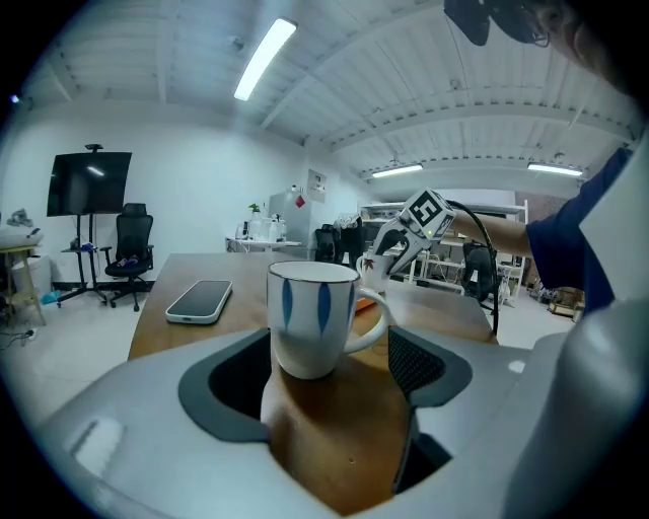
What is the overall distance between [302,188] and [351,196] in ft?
4.93

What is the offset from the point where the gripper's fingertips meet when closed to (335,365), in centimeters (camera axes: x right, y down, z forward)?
(0.0, 5.0, 1.6)

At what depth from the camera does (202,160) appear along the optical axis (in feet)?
5.46

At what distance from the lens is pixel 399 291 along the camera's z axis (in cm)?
39.0

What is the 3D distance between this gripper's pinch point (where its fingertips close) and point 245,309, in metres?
0.18

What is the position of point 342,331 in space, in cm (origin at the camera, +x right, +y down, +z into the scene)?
(1.2, 5.9, 11.0)

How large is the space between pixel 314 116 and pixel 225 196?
2.04 metres

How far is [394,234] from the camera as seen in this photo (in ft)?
1.13

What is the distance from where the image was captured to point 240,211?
7.270ft

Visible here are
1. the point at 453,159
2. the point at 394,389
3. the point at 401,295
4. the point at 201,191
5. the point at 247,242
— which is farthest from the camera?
the point at 453,159

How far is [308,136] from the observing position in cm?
272.0

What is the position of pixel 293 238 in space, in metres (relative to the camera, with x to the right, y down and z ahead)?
(-0.501, -0.264, 2.301)

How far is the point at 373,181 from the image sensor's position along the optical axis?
4.32 meters

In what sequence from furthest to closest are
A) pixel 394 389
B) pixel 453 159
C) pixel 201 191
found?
pixel 453 159, pixel 201 191, pixel 394 389

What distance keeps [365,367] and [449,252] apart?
15.964 ft

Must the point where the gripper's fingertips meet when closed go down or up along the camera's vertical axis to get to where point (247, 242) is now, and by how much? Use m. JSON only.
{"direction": "up", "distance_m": 0.175}

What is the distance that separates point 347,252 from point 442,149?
118.30 inches

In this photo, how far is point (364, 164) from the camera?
3712mm

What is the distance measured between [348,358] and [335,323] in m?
0.08

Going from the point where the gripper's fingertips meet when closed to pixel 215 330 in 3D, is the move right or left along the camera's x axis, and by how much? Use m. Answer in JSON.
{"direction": "left", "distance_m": 0.147}

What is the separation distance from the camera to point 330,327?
10.3 cm

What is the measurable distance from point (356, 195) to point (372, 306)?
13.455 ft

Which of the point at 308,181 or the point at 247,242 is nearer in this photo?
the point at 247,242

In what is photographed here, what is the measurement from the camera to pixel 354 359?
5.77 inches

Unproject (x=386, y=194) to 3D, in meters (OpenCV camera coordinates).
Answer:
(1.829, -1.872, 4.270)

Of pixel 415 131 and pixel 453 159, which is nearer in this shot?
pixel 415 131
